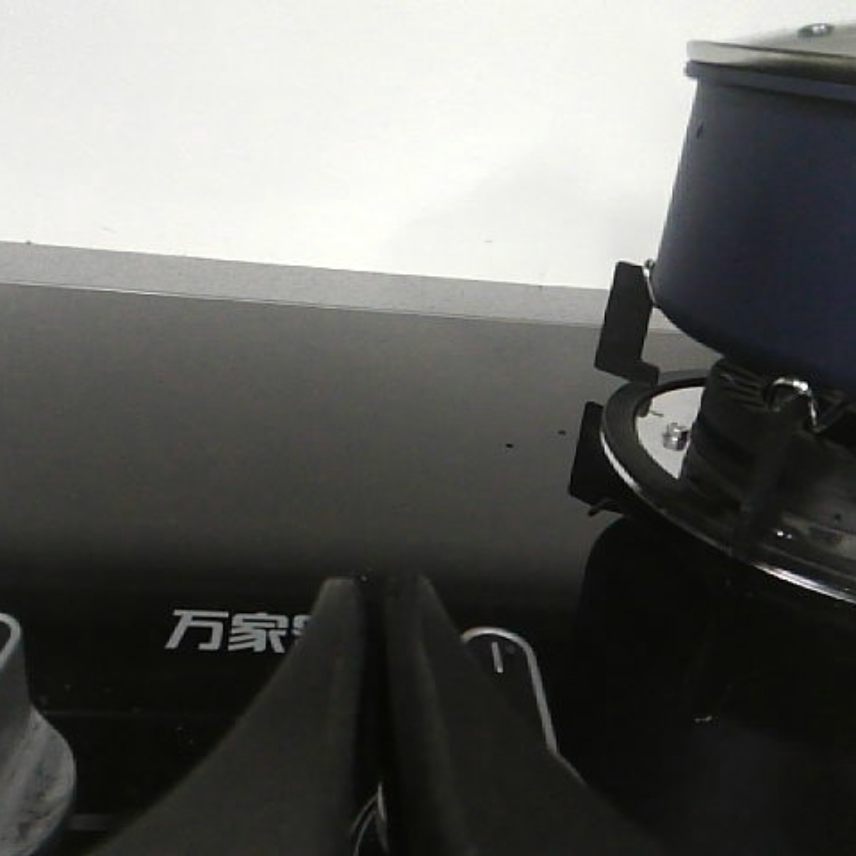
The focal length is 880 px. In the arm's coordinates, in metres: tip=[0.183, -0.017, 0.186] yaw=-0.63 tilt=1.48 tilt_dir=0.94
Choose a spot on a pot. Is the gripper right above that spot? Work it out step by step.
Pot: at (806, 234)
Going straight down, the gripper lands: below the image
Gap right in the image: about 0.122 m
Gap up in the image: about 0.156 m
Image right, in the arm's axes = (cos(yaw), sin(yaw)) = (cos(-0.63), sin(-0.63)) = (0.808, -0.589)
Image up, in the arm's axes = (-sin(yaw), cos(yaw)) = (0.589, 0.808)
Move = gap right * image right + gap up * image up = 0.122 * (0.808, -0.589) + 0.156 * (0.589, 0.808) = (0.190, 0.054) m
Target = tip + move = (0.183, -0.017) + (0.190, 0.054) = (0.373, 0.037) m
Distance to move = sqrt(0.190^2 + 0.054^2) = 0.198 m
Lined up (within 0.02 m)? 0.198 >= 0.02, so no
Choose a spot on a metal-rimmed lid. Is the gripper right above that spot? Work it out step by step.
Metal-rimmed lid: at (824, 59)
Going straight down, the gripper lands: below the image
Gap right in the image: about 0.115 m
Gap up in the image: about 0.161 m
Image right, in the arm's axes = (cos(yaw), sin(yaw)) = (cos(-0.63), sin(-0.63)) = (0.808, -0.589)
Image up, in the arm's axes = (-sin(yaw), cos(yaw)) = (0.589, 0.808)
Move = gap right * image right + gap up * image up = 0.115 * (0.808, -0.589) + 0.161 * (0.589, 0.808) = (0.188, 0.062) m
Target = tip + move = (0.183, -0.017) + (0.188, 0.062) = (0.371, 0.045) m
Distance to move = sqrt(0.188^2 + 0.062^2) = 0.198 m
Lined up (within 0.02 m)? 0.198 >= 0.02, so no
